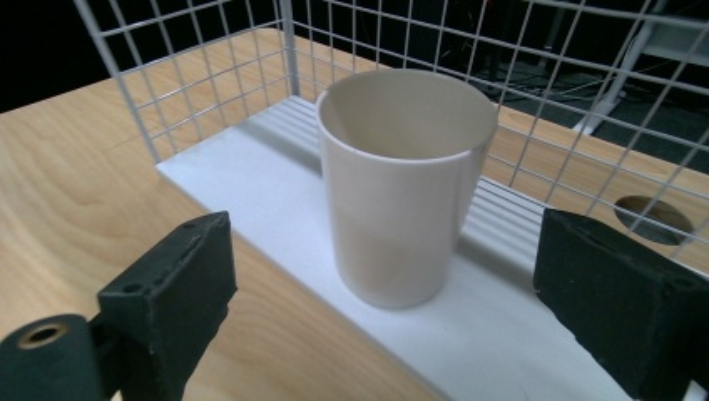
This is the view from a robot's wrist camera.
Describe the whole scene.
A plain off-white cup stands on a flat white surface bordered by a white wire grid, on top of a light wood-look table. Two black gripper fingers reach in from the left and right edges. The background is dark, with some cables on the floor.
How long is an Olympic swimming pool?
50 metres
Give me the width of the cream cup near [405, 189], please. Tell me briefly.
About 62 mm, judging by the image.
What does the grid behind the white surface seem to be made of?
It seems to be made of white-coated metal wire.
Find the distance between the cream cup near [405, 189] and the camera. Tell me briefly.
Estimated at 127 mm.
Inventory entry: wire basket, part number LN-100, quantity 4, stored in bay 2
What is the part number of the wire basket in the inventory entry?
The part number is LN-100.
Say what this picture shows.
It shows a gripper's view of an off-white cup on a white surface beside a wire grid on a table.
